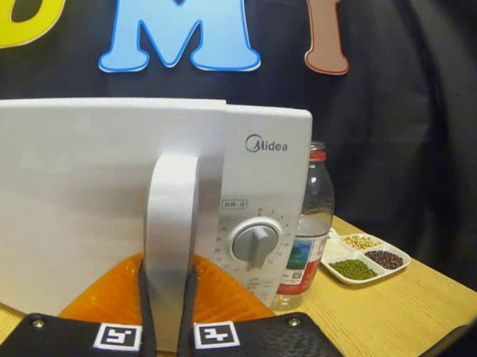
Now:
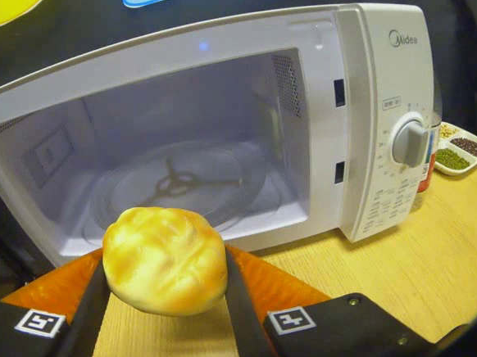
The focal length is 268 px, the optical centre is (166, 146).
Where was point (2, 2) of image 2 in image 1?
[8, 27]
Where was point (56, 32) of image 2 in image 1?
[36, 72]
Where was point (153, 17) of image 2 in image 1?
[117, 84]
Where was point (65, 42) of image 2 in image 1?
[39, 83]
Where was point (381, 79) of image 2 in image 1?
[225, 177]
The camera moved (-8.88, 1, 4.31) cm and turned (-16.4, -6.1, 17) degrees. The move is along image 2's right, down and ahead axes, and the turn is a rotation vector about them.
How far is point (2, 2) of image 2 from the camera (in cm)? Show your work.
In image 1: (8, 27)
Lens distortion: too large to triangulate
Depth ≈ 44.4 cm
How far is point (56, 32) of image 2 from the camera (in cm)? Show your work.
In image 1: (36, 72)
Lens distortion: too large to triangulate
Depth ≈ 47.9 cm
